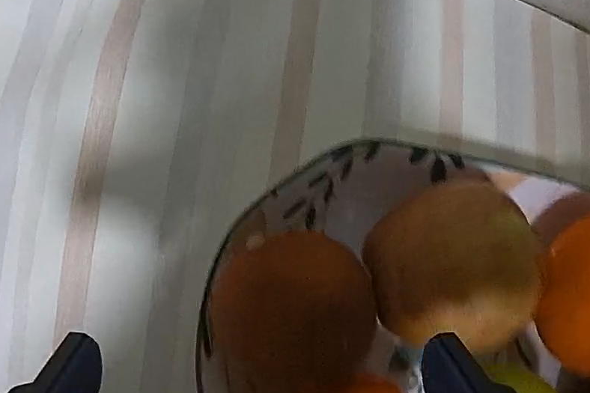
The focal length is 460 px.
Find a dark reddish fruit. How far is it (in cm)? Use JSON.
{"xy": [290, 317], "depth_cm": 13.3}
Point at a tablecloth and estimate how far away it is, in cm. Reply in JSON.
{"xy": [31, 152], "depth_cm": 18.8}
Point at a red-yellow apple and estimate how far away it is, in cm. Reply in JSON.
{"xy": [454, 264], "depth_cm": 13.9}
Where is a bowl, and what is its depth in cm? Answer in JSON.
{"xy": [316, 182], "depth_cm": 17.7}
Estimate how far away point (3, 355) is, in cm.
17.9
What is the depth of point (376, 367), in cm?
19.1
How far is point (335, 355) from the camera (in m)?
0.14
